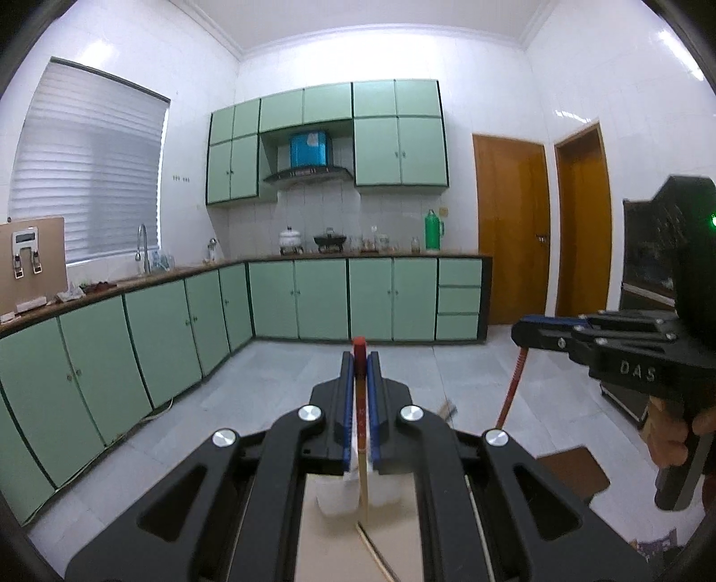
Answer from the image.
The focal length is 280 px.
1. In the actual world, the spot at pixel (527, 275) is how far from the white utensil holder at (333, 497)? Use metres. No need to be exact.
3.0 m
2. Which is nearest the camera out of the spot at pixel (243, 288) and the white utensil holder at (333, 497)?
the white utensil holder at (333, 497)
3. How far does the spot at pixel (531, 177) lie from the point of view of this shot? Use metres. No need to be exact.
2.3 m
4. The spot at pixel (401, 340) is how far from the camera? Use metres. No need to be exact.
2.3 m
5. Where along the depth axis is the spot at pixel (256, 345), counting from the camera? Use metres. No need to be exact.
2.4 m
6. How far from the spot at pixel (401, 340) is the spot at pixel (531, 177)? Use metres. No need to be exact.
2.2 m
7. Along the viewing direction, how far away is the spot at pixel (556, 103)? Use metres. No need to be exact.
1.8 m
